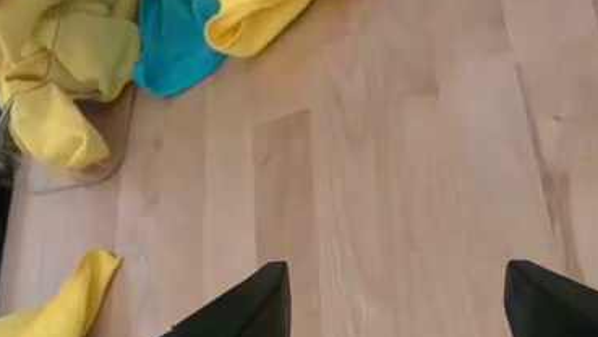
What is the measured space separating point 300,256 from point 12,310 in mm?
308

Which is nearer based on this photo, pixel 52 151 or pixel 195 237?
pixel 195 237

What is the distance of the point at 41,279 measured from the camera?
479 millimetres

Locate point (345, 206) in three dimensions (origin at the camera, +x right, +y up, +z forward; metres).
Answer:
(0.030, -0.024, 0.328)

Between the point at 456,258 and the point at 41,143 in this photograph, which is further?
the point at 41,143

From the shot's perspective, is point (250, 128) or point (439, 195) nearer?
point (439, 195)

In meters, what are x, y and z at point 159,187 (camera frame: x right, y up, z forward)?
(-0.110, -0.016, 0.432)

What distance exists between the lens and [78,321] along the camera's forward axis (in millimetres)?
403

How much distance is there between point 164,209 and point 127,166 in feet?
0.228

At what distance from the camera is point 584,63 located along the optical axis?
0.900 ft

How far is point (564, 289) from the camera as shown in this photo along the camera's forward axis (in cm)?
8.4

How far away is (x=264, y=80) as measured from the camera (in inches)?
16.00

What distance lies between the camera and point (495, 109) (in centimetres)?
29.4

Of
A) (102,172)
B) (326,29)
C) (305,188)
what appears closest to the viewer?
(305,188)

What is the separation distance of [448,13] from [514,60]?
59 millimetres

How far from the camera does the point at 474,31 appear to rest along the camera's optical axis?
0.319 metres

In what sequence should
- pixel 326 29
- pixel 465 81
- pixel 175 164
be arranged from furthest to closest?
pixel 175 164, pixel 326 29, pixel 465 81

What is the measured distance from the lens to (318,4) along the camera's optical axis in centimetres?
40.2

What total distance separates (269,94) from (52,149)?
0.631 feet

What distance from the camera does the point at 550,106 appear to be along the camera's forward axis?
0.277m

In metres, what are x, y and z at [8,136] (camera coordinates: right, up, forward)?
(-0.284, 0.030, 0.547)

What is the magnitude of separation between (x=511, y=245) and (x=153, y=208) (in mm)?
280

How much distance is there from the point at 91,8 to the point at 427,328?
37.0 cm
